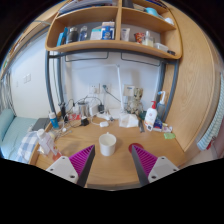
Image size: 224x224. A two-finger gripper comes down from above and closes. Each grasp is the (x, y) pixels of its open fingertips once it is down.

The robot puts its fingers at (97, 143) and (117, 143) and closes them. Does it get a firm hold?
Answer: Yes

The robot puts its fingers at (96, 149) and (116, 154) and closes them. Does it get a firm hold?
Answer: No

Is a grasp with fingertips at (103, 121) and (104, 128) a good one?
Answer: Yes

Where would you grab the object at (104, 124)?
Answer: [[99, 126], [109, 123]]

